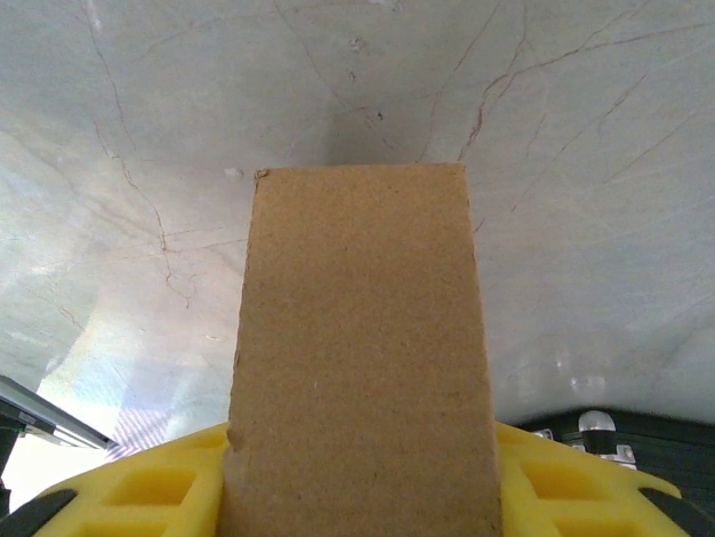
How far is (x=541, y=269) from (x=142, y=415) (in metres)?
0.43

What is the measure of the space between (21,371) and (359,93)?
1.167 ft

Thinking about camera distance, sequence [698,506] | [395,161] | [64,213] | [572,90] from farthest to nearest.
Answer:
[698,506]
[64,213]
[395,161]
[572,90]

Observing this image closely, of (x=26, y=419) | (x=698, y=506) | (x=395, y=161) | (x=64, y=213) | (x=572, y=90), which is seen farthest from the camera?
(x=26, y=419)

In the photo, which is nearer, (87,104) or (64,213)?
(87,104)

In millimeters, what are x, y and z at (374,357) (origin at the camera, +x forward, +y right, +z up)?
(69, 3, -14)

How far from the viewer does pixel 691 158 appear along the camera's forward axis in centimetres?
10.6

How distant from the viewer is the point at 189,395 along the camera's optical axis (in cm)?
35.6

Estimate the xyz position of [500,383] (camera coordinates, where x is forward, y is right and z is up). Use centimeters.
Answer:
(27.2, 8.7, -7.0)

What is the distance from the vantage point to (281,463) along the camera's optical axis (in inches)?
2.52

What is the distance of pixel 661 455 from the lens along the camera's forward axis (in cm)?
29.5

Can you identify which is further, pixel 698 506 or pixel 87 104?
pixel 698 506

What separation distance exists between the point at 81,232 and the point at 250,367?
116mm

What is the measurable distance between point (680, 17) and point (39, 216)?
0.574 ft

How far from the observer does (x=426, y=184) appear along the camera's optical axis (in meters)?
0.08

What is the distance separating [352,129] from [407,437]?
70 mm

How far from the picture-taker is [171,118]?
0.10 m

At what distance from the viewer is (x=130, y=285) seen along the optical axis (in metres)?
0.18

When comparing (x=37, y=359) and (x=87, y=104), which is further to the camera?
(x=37, y=359)

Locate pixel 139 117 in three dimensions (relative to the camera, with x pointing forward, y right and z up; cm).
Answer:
(10.5, -5.1, 3.6)

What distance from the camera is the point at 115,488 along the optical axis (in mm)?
63

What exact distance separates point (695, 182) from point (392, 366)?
0.10 m

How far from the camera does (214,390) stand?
0.33m
